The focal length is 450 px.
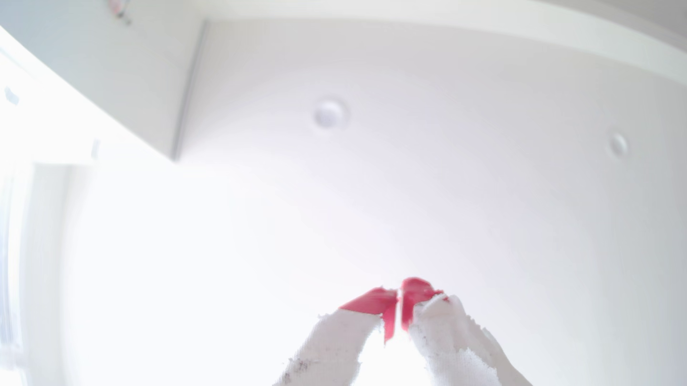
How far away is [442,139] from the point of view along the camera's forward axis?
79.1cm

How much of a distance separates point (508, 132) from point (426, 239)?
0.26 meters

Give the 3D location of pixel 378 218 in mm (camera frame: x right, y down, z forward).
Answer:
(30, 28, 773)

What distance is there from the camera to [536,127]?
79.1cm

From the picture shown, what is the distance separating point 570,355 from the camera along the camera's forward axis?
0.72 m

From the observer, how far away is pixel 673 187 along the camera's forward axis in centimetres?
76.1

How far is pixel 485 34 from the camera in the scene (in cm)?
82.8

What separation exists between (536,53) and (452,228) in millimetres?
423

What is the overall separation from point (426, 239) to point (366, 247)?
10.5 centimetres

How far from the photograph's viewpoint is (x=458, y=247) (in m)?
0.76

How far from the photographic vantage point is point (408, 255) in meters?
0.76

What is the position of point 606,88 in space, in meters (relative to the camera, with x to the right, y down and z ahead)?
(0.543, -0.252, 0.804)

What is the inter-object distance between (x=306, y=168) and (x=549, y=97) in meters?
0.50

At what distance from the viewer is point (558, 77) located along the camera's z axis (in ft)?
2.65

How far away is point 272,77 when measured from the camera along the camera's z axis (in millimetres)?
823

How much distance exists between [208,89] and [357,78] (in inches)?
11.87

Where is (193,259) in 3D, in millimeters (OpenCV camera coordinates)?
(-314, 108, 774)

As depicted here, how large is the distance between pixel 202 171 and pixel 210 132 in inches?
3.07
